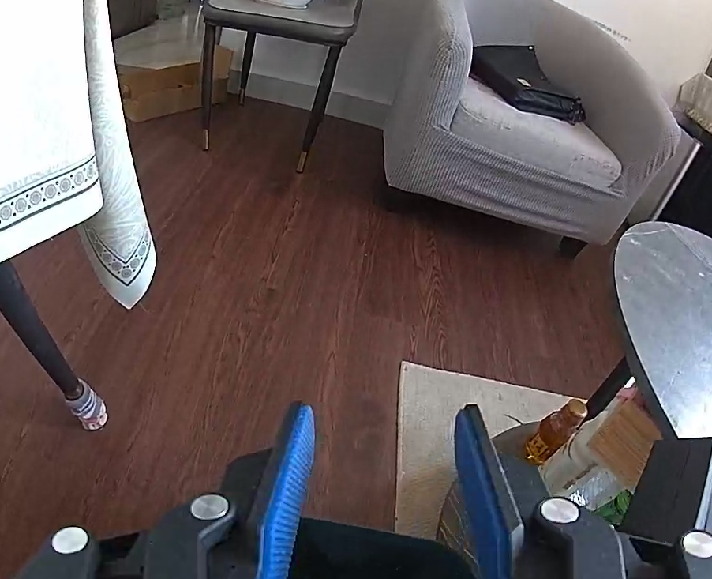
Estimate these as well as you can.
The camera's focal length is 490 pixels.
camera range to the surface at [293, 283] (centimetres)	102.2
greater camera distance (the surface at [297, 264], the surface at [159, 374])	surface at [297, 264]
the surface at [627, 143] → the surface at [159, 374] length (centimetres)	123.8
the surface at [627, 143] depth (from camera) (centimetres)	111.2
